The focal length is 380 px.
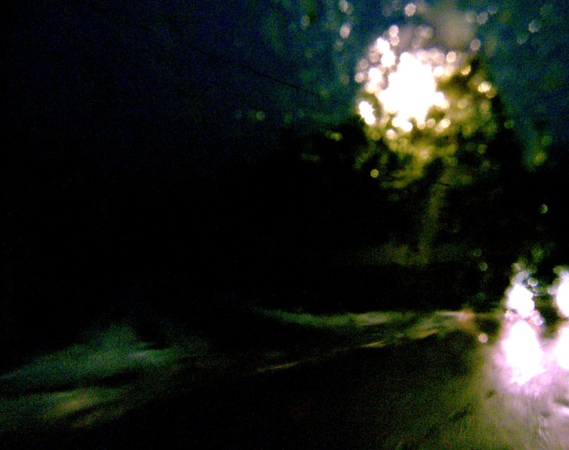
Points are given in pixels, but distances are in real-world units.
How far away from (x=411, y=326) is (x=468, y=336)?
171cm

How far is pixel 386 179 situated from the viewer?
14.9 meters

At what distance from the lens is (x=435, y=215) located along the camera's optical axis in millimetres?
12151

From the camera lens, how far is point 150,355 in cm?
803

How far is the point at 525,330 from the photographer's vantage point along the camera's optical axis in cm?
792

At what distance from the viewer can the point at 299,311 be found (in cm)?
1277

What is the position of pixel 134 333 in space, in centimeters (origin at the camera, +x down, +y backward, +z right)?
(301, -1090, -400)

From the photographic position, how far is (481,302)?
13308mm

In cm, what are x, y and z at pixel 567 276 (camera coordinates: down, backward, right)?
(137, -939, 802)

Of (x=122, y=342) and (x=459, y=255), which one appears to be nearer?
(x=122, y=342)

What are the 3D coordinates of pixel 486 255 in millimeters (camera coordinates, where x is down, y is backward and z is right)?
(1131, -13788, 8061)

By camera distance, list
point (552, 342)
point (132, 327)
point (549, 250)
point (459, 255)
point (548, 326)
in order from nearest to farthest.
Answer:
1. point (548, 326)
2. point (552, 342)
3. point (132, 327)
4. point (459, 255)
5. point (549, 250)

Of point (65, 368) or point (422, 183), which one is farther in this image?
point (422, 183)

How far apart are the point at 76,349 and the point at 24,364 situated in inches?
82.0

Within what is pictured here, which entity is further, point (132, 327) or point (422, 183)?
point (132, 327)

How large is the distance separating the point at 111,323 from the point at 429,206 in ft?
35.3

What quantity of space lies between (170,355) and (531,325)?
8941 millimetres

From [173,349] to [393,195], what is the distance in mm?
8695

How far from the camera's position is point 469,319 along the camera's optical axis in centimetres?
892

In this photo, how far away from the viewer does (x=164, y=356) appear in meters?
7.87

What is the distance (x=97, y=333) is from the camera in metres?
10.0

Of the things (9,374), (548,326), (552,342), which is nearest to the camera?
(9,374)

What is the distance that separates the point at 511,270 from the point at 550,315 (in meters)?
5.97
